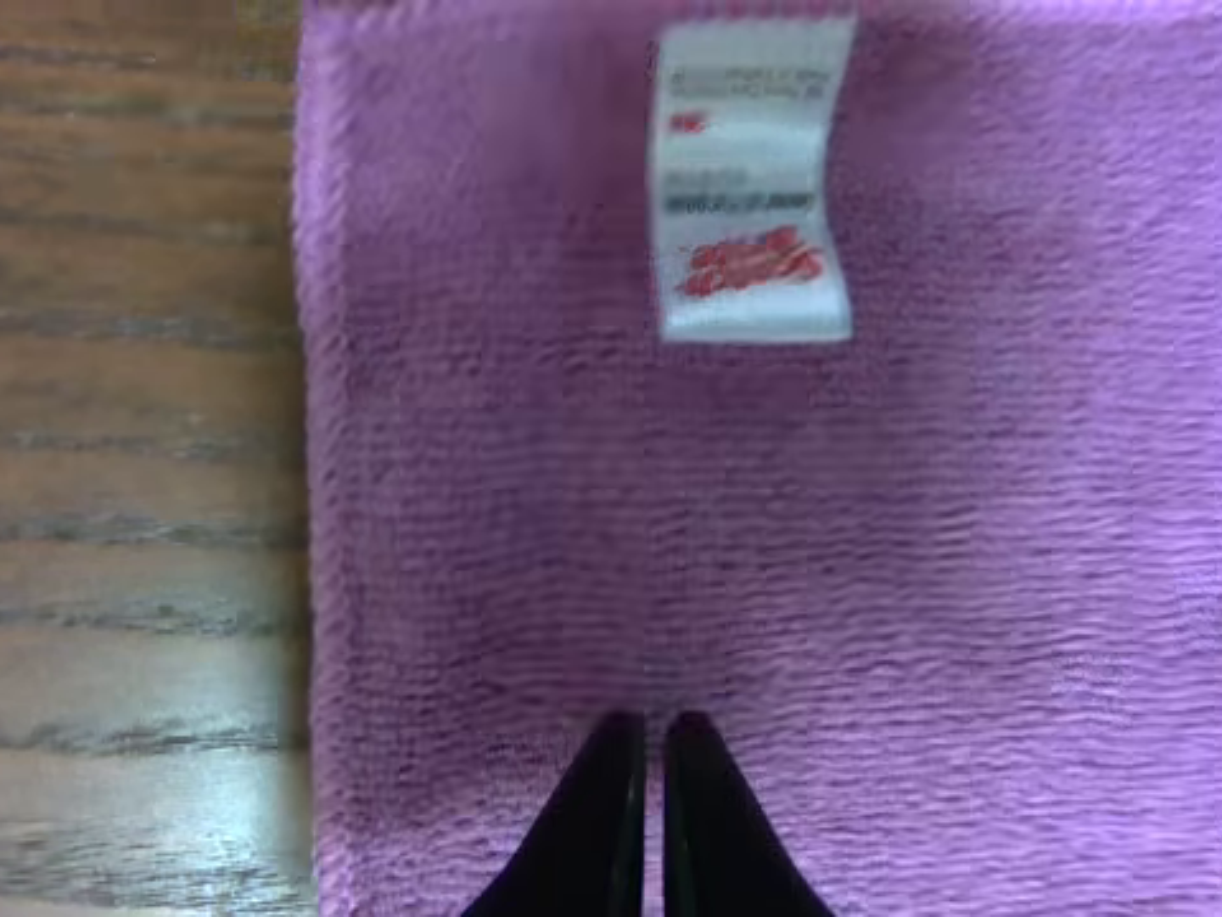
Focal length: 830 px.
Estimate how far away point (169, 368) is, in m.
0.09
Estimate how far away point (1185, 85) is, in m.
0.11
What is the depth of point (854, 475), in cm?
10.2
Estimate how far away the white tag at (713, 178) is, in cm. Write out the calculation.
True size ≈ 2.1 cm
Opposite edges: (649, 177), (823, 180)
Size in the image = √((823 - 649)² + (180 - 177)²) = 174 px
Distance = focal length × true size / size in the image = 830 × 2.1 / 174 = 10.0 cm
